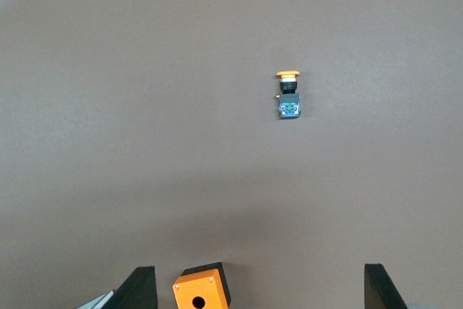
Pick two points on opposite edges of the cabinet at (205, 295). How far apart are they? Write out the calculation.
Actual size: about 8.5 cm
Edges: (176, 302), (227, 291)
Size in the image = sqrt((227 - 176)^2 + (302 - 291)^2) = 52 px
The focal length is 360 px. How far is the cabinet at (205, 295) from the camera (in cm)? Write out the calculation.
Distance from the camera = focal length * actual size / size in the image = 360 * 8.5 / 52 = 58.8 cm
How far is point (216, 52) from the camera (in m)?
0.620
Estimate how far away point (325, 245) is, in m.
0.631
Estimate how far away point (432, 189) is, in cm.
61.8
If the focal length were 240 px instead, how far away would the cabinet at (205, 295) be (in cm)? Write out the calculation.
Distance from the camera = focal length * actual size / size in the image = 240 * 8.5 / 52 = 39.2 cm
